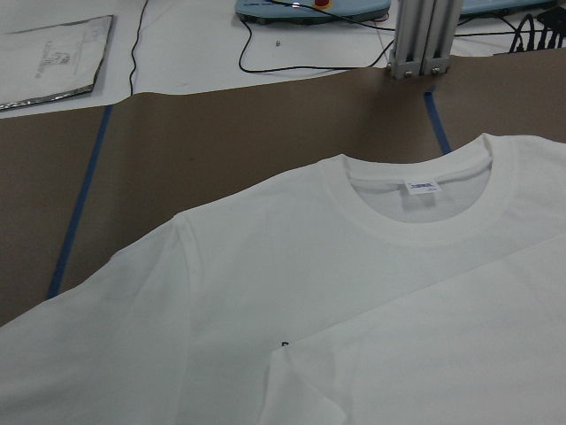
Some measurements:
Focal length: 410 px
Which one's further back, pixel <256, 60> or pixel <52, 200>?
pixel <256, 60>
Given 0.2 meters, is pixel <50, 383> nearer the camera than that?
no
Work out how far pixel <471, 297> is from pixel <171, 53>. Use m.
approx. 0.689 meters
